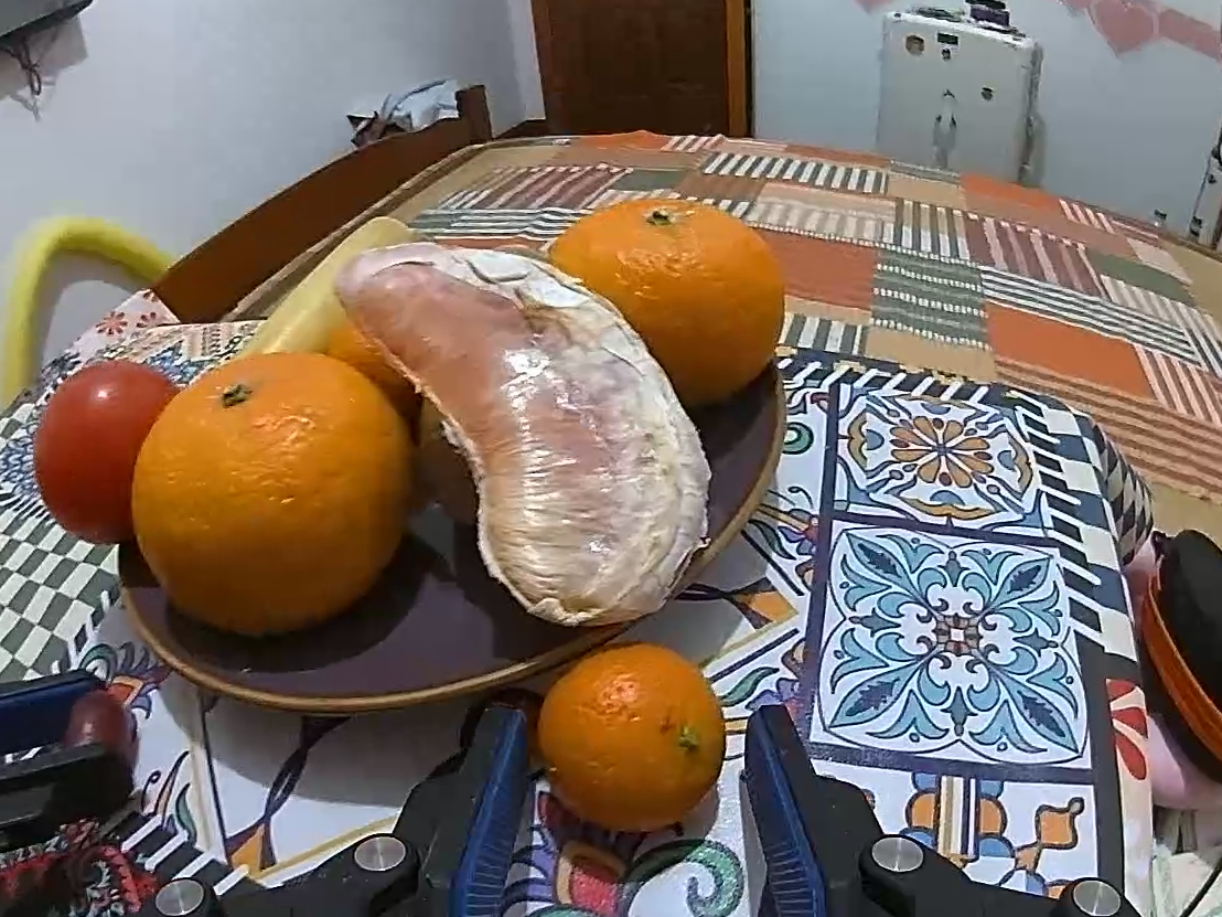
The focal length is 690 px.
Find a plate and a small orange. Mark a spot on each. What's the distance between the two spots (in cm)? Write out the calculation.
Plate: pixel (431, 691), depth ≈ 11.5 cm
Small orange: pixel (632, 735), depth ≈ 10.7 cm
Difference across the image ≈ 3.6 cm
Depth difference = 11.5 - 10.7 = 0.8 cm
Straight-line distance = √(difference across the image² + depth difference²) = √(3.6² + 0.8²) = 3.7 cm
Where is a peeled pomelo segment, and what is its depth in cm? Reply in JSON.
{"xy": [542, 448], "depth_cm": 12.2}
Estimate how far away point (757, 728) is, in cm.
11.0
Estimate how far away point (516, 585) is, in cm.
11.2
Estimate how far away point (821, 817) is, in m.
0.086
